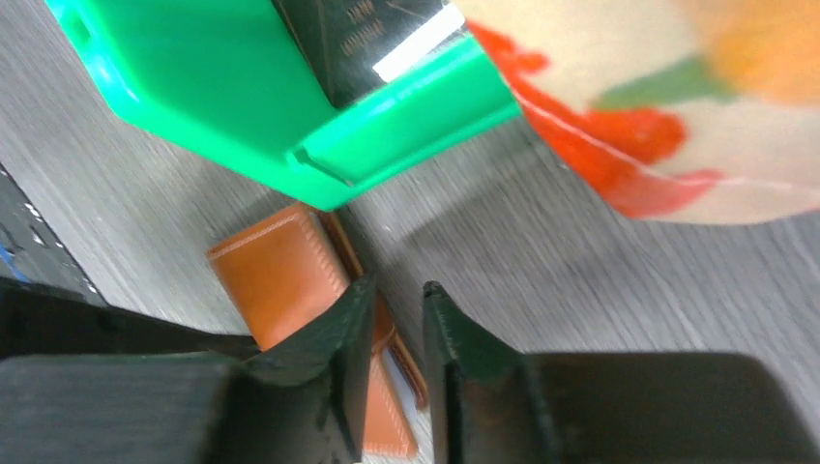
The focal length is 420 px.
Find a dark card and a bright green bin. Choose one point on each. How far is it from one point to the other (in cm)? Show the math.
Dark card: pixel (363, 39), depth ≈ 12.1 cm
Bright green bin: pixel (197, 68), depth ≈ 9.5 cm
Offset in the image plane ≈ 4.0 cm
Depth offset = 12.1 - 9.5 = 2.6 cm
Distance = √(offset in the image plane² + depth offset²) = √(4.0² + 2.6²) = 4.8 cm
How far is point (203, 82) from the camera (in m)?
0.095
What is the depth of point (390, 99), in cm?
9.9
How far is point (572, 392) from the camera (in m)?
0.033
